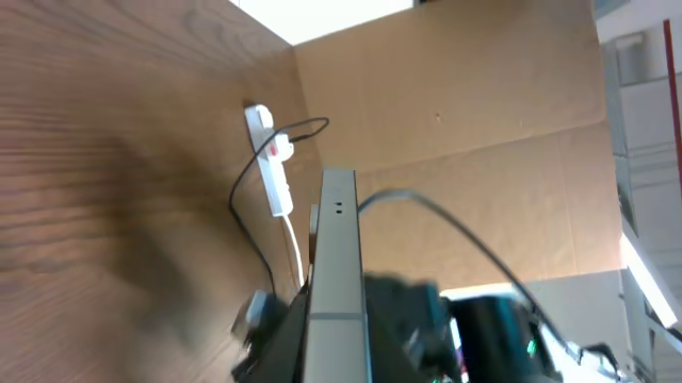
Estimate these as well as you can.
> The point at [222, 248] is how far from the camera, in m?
Close to 0.480 m.
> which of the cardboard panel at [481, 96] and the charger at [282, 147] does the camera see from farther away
The cardboard panel sits farther back.
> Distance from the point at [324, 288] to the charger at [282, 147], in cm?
The distance is about 57.2 cm.
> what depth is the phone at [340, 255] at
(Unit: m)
It's 0.093 m away.
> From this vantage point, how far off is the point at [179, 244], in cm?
Roughly 39.7 cm from the viewpoint.
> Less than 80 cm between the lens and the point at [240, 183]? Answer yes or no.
Yes.
